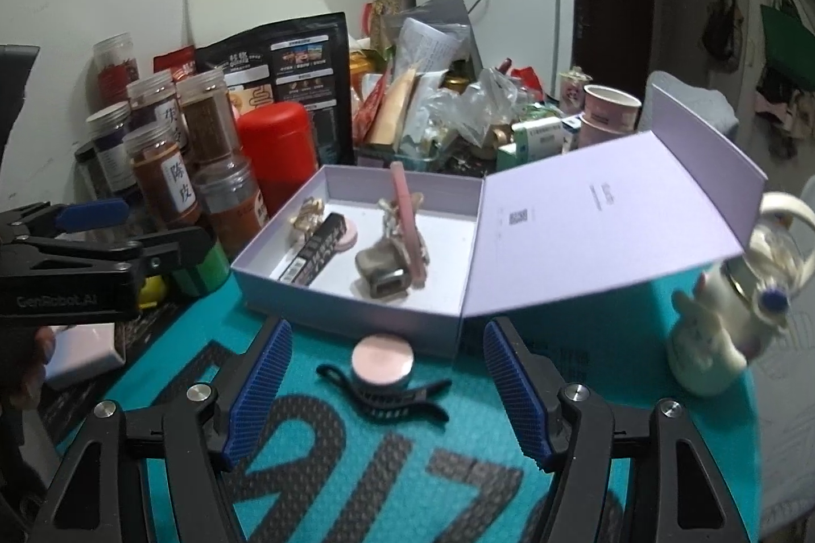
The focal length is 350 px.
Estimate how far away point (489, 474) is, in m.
0.198
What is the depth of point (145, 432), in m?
0.059
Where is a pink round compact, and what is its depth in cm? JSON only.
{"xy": [381, 359], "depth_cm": 26.9}
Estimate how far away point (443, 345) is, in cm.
28.0
